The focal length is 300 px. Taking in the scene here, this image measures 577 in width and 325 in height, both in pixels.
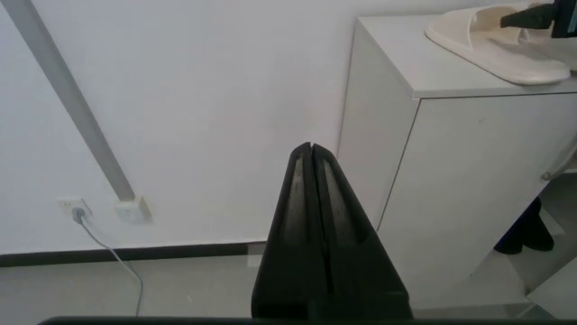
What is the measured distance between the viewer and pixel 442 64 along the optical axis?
0.364 m

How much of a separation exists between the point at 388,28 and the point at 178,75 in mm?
403

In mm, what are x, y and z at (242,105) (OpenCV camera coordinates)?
(-98, -132, 651)

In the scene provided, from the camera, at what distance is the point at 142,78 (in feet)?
1.961

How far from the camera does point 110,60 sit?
571mm

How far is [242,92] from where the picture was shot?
2.071 feet

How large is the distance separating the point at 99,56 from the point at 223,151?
31.4 cm

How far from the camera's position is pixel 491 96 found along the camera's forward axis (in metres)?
0.324

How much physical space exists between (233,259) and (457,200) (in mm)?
780

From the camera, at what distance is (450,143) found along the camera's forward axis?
363 millimetres

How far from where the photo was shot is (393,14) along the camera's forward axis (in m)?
0.539

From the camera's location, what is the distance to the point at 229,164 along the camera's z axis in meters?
0.765

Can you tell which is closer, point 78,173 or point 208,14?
point 208,14

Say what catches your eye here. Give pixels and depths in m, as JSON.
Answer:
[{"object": "black slippers", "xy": [527, 229], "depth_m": 0.680}, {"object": "cream slippers", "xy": [505, 45], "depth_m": 0.380}, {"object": "cabinet", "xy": [434, 162], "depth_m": 0.384}]

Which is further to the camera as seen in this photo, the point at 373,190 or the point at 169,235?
the point at 169,235

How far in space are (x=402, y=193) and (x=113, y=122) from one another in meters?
0.618

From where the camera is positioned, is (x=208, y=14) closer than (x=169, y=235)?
Yes

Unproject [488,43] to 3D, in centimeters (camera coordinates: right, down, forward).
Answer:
(26.5, -16.0, 38.7)
